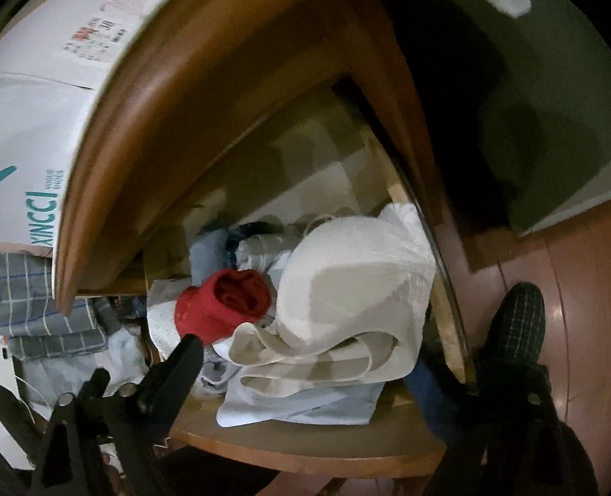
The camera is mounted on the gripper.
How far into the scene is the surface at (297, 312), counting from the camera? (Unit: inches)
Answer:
Approximately 5.9in.
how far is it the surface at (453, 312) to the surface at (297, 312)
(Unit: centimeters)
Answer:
The distance is about 9.9cm.
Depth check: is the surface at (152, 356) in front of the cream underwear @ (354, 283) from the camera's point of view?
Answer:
No.
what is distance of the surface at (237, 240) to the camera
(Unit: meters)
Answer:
It's about 0.272m away.
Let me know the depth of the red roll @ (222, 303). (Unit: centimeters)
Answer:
I'd estimate 17.4cm.
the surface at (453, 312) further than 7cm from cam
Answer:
Yes.
